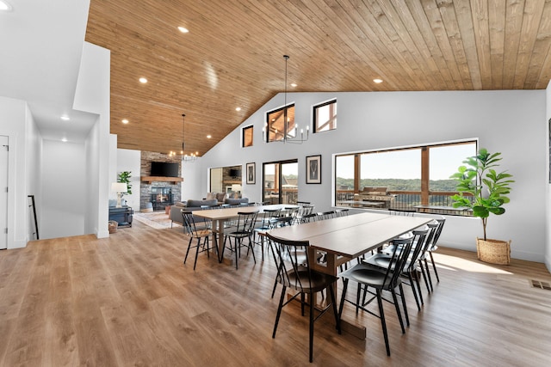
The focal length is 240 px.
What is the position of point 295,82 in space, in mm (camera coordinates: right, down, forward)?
(516, -2568, 6113)

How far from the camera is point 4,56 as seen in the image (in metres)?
3.01

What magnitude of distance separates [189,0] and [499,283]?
5578mm

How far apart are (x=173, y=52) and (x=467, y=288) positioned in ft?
21.1

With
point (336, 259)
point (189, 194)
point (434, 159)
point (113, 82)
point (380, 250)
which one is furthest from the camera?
point (189, 194)

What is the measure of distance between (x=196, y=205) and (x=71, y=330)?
13.7ft

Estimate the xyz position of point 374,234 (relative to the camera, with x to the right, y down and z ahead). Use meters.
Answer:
(0.99, 0.51, 2.42)

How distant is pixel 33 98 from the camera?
4418 millimetres

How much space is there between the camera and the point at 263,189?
848 centimetres

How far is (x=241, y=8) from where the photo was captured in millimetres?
3326

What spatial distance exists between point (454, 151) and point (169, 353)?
5595mm

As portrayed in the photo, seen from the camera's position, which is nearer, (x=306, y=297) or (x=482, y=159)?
(x=306, y=297)

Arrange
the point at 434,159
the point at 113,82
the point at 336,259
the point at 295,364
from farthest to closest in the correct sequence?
the point at 113,82 → the point at 434,159 → the point at 336,259 → the point at 295,364

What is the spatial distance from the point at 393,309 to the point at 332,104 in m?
5.36

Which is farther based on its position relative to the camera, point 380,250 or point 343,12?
point 380,250

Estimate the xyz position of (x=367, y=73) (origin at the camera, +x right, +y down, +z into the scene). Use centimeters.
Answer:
(164, -198, 430)

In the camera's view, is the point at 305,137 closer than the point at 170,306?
No

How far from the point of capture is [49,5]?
224 cm

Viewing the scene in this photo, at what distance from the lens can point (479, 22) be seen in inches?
91.5

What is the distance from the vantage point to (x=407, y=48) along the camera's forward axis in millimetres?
3043

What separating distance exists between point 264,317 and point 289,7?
3550mm

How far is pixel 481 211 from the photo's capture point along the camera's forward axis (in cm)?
380

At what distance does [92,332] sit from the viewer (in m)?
2.03
